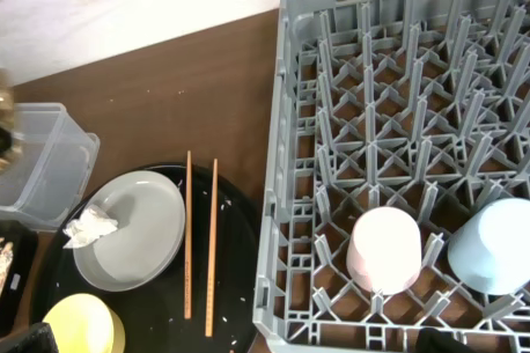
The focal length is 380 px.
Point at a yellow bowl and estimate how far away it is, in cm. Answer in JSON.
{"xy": [86, 324], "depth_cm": 50.3}
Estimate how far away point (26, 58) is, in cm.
77.4
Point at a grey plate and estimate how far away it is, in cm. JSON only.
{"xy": [129, 256], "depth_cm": 55.0}
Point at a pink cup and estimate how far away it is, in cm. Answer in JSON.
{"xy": [383, 252], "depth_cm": 33.7}
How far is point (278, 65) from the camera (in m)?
0.477
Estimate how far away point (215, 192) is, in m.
0.525
